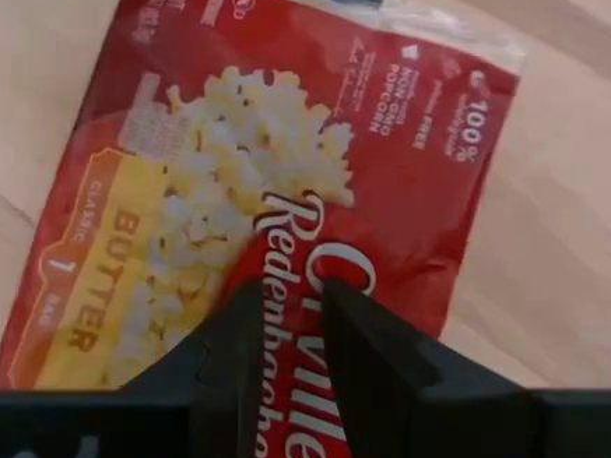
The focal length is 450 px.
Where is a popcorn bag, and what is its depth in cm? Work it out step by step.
Pixel: (280, 150)
Opposite edges: (68, 149), (454, 275)
Span in the image = √((454 - 68)² + (275 - 149)²) = 406 px
Physical span ≈ 9.8 cm
Distance from the camera = focal length × physical span / span in the image = 450 × 9.8 / 406 = 10.9 cm
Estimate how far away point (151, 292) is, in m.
0.106
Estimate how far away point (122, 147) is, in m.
0.107
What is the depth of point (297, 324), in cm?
10.4
